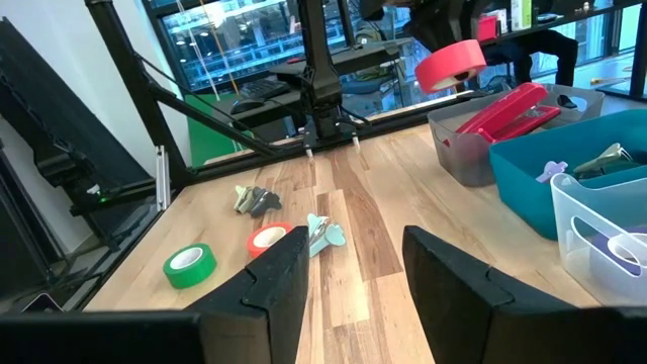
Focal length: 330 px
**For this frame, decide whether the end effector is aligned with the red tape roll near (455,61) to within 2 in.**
no

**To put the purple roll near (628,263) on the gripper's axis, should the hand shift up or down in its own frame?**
In the tool frame, pointing straight at the purple roll near (628,263) requires the gripper to move down.

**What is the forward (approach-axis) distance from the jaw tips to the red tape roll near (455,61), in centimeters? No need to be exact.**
Estimated 22 cm.

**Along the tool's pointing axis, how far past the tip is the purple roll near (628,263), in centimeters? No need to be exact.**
About 10 cm.

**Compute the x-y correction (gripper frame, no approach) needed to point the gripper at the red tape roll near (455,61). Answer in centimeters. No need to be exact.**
Move 10 cm to the right and 6 cm up.

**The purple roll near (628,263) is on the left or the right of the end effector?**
My answer: right.

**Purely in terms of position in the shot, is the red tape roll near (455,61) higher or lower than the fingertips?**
In the shot, the red tape roll near (455,61) appears higher than the fingertips.

